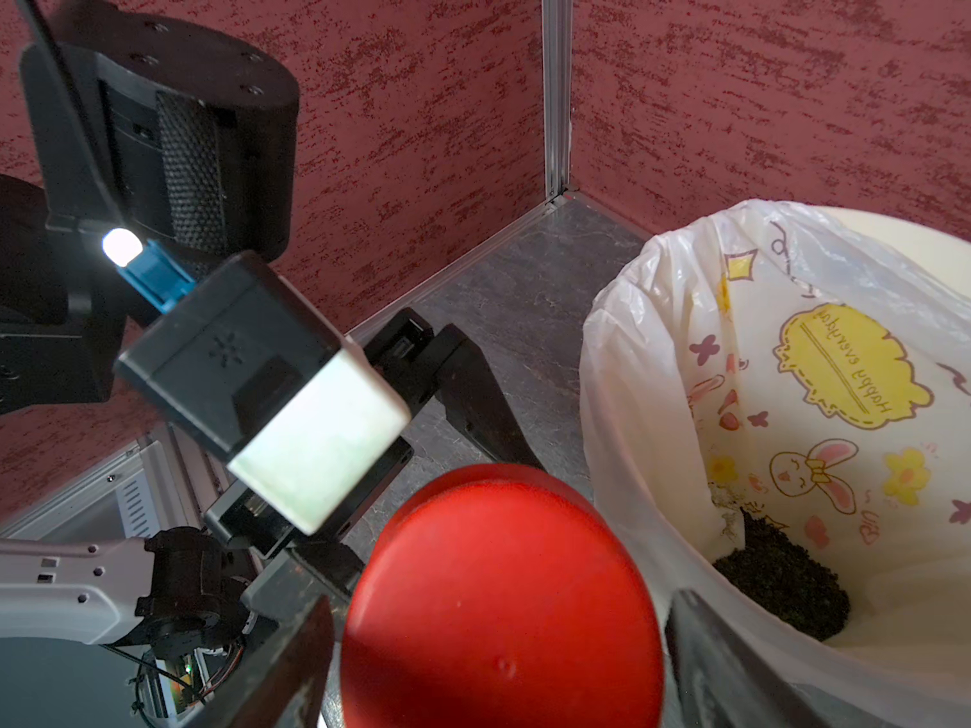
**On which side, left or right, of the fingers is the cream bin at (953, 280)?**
right

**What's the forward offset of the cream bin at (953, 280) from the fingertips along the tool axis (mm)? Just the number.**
190

